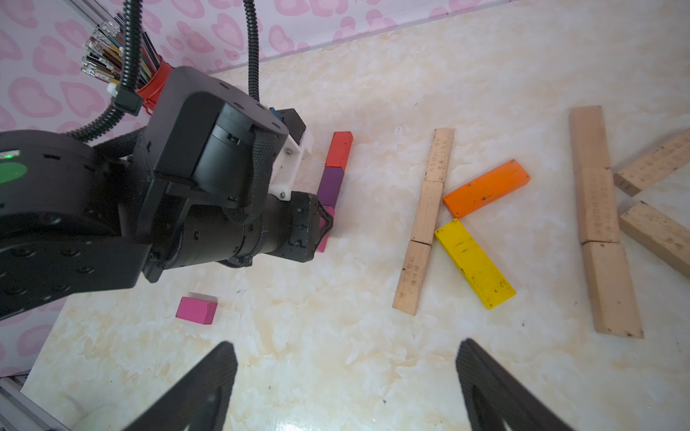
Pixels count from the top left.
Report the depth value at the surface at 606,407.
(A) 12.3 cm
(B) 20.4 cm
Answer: B
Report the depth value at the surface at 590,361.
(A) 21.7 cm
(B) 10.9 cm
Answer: A
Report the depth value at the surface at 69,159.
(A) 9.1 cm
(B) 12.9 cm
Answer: B
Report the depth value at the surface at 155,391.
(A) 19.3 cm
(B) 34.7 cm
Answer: B
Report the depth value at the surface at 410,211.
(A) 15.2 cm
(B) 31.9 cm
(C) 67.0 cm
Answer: B
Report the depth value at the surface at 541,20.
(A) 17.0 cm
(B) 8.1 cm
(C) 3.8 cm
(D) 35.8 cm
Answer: D
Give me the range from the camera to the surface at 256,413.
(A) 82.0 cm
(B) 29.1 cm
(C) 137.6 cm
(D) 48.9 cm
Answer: B
